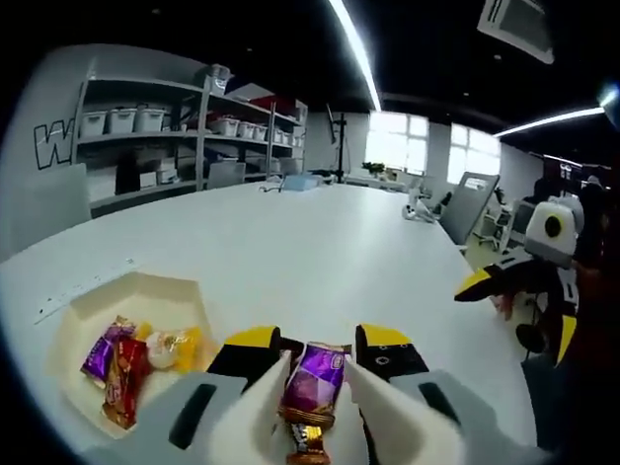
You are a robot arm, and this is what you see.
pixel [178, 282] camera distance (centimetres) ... 19.7
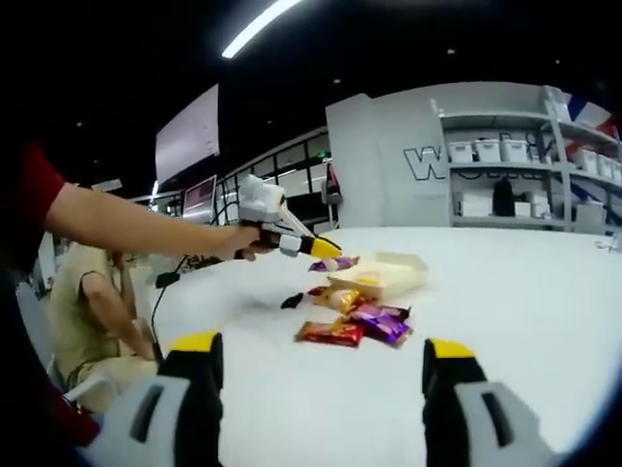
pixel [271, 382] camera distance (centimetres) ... 17.0
